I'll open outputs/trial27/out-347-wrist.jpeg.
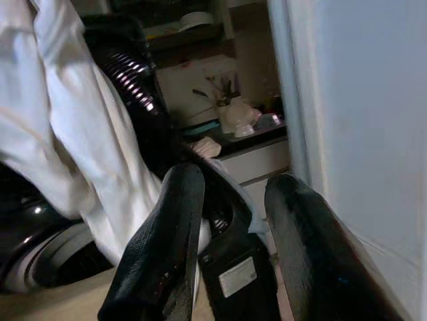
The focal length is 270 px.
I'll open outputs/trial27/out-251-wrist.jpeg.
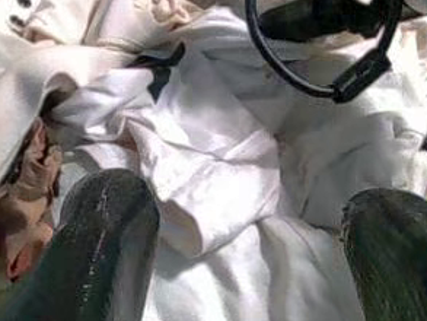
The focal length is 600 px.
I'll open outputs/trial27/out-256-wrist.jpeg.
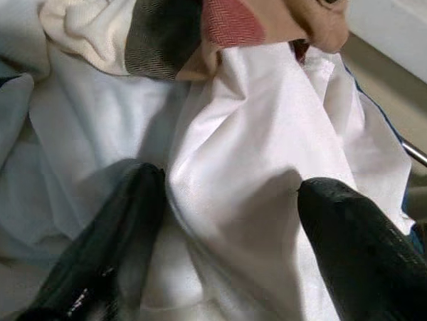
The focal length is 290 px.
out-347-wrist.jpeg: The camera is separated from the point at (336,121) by 32.0 cm.
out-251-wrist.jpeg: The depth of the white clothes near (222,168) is 31.0 cm.
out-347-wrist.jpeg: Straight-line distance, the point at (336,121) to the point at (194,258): 29.9 cm.
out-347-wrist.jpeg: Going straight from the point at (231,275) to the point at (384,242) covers 23.2 cm.
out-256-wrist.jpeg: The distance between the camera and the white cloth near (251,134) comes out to 10.4 cm.
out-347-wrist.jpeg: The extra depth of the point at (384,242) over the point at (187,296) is 23.5 cm.
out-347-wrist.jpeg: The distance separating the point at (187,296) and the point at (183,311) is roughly 0.4 cm.
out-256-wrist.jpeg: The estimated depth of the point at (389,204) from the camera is 15.7 cm.
